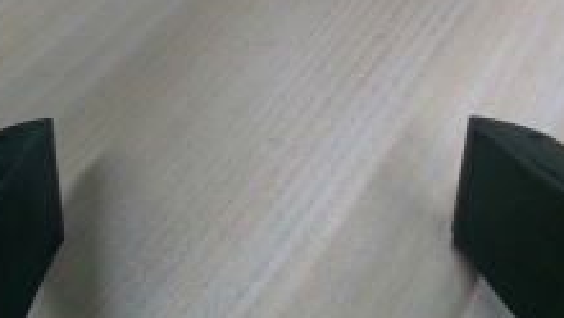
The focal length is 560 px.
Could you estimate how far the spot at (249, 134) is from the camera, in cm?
12 centimeters
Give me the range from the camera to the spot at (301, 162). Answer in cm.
11 centimeters
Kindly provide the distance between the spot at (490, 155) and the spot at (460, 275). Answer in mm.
32 millimeters
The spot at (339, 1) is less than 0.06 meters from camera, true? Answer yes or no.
no
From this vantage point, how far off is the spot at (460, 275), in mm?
109 millimeters
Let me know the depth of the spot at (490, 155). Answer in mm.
86 millimeters
